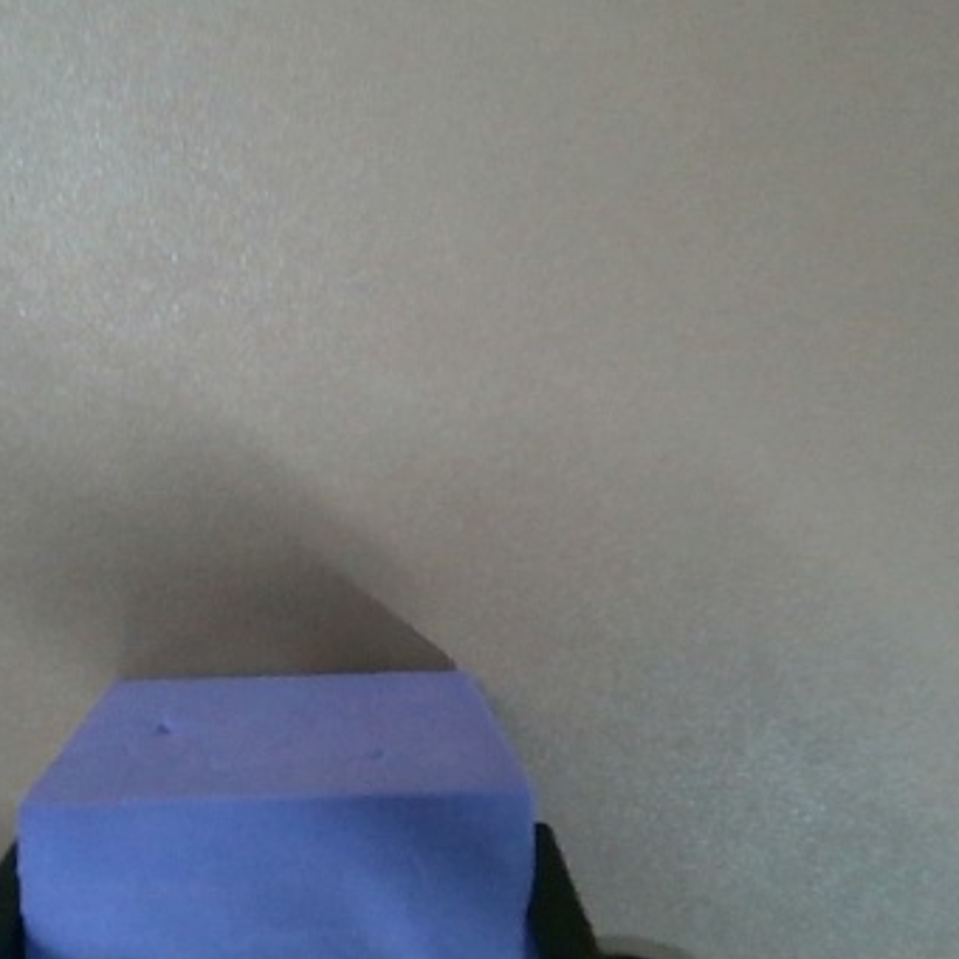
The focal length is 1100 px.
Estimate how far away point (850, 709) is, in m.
0.190
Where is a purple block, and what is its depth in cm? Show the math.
Pixel: (280, 867)
Opposite edges: (26, 918), (523, 918)
Span in the image = 523 - 26 = 497 px
True span ≈ 5.9 cm
Distance from the camera = focal length · true span / span in the image = 1100 · 5.9 / 497 = 13.1 cm
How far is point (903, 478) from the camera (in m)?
0.187
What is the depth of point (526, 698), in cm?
18.7
